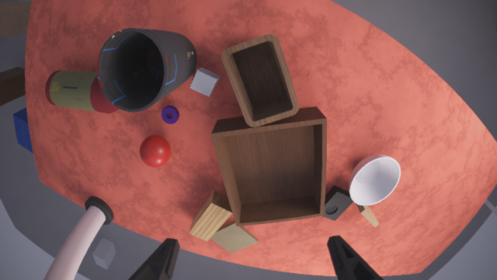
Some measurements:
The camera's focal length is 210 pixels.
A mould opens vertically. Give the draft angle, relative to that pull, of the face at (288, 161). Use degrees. 90 degrees.
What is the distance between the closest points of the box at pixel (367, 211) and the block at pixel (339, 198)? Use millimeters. 7 millimeters.
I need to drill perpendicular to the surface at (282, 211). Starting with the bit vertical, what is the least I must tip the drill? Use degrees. 90 degrees.
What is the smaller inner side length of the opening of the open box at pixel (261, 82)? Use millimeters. 57 millimeters.
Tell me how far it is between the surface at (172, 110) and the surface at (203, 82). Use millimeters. 81 millimeters.
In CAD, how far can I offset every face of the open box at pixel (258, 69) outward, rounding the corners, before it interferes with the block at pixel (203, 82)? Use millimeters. 22 millimeters.
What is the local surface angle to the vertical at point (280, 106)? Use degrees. 0 degrees.
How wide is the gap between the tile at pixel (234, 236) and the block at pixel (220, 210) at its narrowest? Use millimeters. 9 millimeters.
